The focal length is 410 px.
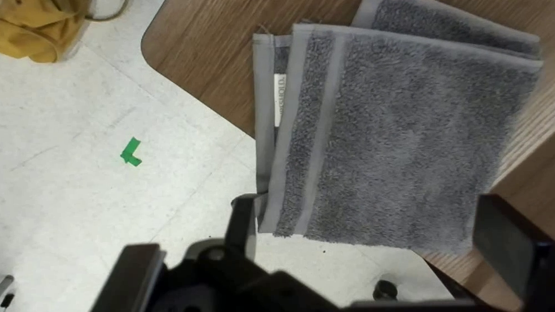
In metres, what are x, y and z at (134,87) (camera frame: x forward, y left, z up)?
(0.979, 0.333, 0.160)

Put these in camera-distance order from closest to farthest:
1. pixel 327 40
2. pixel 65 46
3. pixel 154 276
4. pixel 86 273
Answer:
pixel 154 276 < pixel 327 40 < pixel 65 46 < pixel 86 273

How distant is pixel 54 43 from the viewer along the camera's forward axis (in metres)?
0.887

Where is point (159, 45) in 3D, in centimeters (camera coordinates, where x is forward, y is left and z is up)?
(28.7, 8.1, 7.5)

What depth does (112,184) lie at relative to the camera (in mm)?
1085

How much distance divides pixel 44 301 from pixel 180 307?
1414mm

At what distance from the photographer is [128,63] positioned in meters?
0.958

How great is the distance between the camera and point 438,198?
300 mm

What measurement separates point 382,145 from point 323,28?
0.092 meters

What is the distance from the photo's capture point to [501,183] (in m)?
0.316

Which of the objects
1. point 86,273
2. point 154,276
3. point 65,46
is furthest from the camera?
point 86,273

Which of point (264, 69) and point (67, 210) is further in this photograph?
point (67, 210)

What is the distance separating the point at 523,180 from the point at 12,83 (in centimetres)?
108.8

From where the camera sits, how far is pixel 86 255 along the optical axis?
118.9 cm

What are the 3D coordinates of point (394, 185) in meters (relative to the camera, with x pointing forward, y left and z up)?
(0.301, -0.088, -0.022)

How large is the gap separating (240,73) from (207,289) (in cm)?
20.7

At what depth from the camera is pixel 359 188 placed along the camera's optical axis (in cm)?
30.5

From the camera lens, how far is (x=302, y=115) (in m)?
0.291

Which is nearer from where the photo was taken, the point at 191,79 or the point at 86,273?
the point at 191,79

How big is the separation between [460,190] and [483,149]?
35 millimetres

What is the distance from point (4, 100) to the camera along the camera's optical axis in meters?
1.024

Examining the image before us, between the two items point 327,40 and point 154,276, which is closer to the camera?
point 154,276

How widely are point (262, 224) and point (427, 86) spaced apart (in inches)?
6.21
